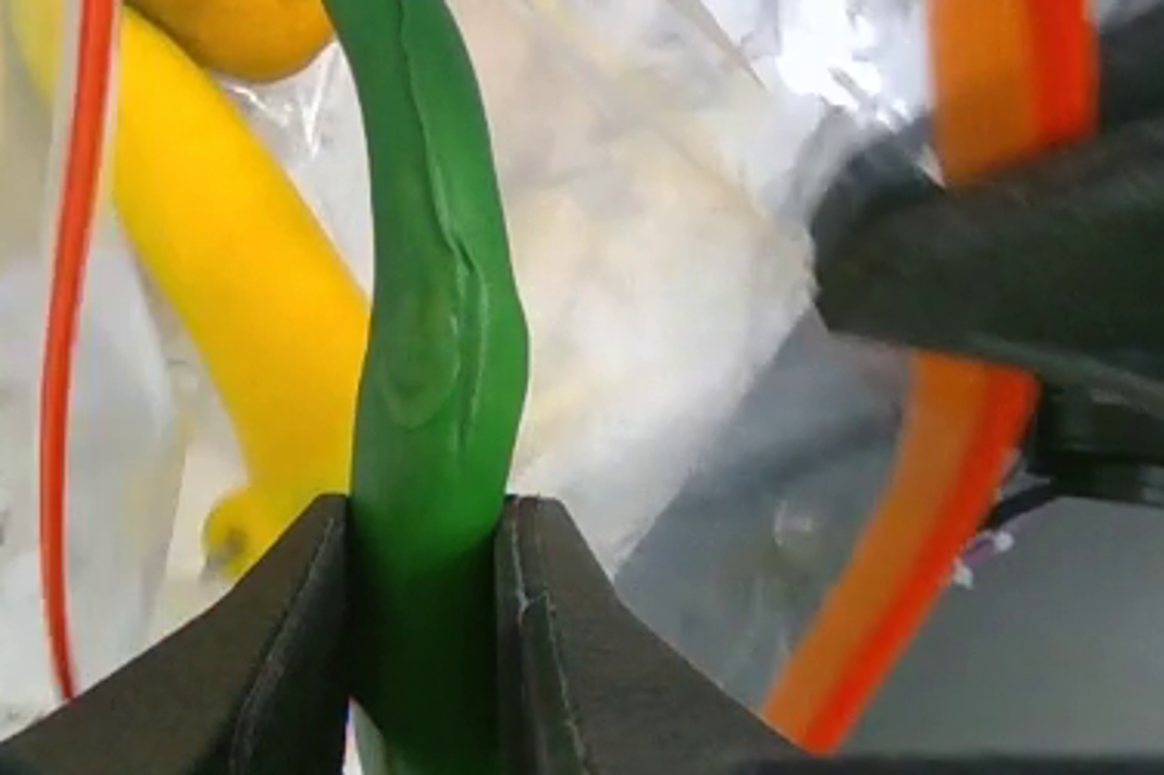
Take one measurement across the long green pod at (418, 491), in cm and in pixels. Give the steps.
Actual size ≈ 1.6 cm
Edges: (350, 496), (504, 485)
Apparent size = √((504 - 350)² + (496 - 485)²) = 154 px
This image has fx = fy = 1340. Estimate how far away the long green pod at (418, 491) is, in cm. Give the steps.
Distance = focal length × actual size / apparent size = 1340 × 1.6 / 154 = 13.9 cm
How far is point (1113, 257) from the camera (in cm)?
11.4
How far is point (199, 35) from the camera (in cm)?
29.3
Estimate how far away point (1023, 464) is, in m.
0.452
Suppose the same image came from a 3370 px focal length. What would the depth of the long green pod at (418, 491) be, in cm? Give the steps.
Distance = focal length × actual size / apparent size = 3370 × 1.6 / 154 = 35.0 cm
